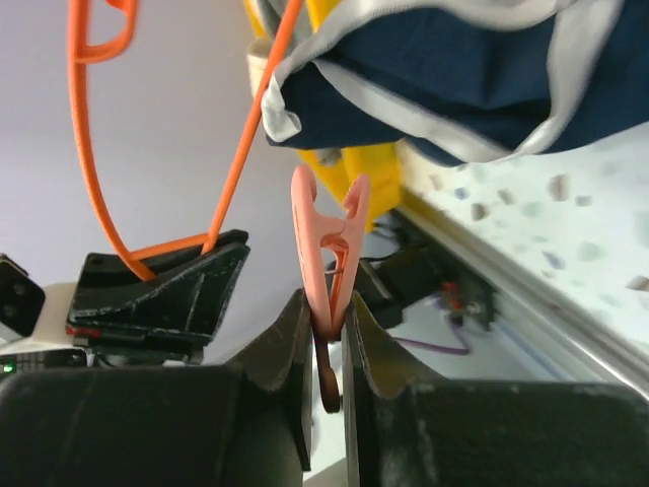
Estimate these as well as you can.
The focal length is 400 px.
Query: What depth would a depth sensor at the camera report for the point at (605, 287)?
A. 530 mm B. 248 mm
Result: B
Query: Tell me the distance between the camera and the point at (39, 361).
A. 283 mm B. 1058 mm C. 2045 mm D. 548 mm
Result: A
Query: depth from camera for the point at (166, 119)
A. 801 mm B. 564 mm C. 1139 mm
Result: B
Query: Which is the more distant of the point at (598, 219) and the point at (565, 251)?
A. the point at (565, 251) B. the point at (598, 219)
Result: A
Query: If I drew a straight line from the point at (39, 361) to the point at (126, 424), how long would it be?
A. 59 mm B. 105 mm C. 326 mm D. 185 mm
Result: C
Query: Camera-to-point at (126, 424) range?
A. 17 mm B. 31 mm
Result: B
